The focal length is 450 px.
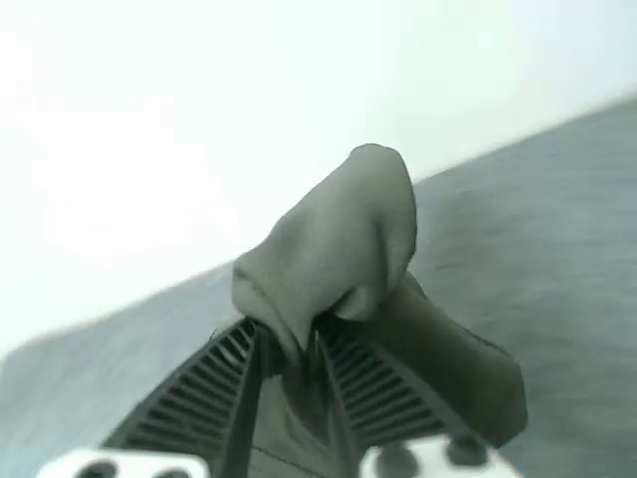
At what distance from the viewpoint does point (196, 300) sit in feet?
1.618

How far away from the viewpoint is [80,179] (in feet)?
1.294

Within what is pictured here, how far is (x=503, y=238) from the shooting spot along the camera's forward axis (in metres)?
0.404

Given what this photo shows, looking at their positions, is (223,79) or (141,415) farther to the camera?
(223,79)

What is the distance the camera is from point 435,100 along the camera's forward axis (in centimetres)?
41.7

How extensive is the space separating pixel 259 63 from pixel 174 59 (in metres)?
0.063

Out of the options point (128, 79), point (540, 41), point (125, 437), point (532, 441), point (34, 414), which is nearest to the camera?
point (125, 437)

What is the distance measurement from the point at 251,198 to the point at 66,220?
0.173 m

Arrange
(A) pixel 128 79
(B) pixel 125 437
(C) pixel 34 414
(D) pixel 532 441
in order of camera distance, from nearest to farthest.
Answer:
1. (B) pixel 125 437
2. (D) pixel 532 441
3. (A) pixel 128 79
4. (C) pixel 34 414

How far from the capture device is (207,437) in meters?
0.082

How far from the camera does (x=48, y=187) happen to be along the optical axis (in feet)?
1.290

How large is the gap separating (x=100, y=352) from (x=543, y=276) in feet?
1.497

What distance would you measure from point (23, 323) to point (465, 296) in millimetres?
482

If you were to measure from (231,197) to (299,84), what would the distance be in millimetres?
134

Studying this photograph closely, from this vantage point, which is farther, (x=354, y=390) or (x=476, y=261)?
(x=476, y=261)

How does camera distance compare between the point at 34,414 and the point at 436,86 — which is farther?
the point at 34,414

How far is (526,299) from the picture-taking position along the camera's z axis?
0.365 meters

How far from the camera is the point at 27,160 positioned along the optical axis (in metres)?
0.370

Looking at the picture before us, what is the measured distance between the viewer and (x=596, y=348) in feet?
1.069

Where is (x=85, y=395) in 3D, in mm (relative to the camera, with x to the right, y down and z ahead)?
(-244, 163, 473)

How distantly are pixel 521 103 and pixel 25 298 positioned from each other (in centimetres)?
55.2

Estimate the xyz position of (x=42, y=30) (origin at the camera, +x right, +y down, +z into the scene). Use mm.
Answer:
(-184, -140, 300)

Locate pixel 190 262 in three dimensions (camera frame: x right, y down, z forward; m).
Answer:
(-0.142, 0.024, 0.501)
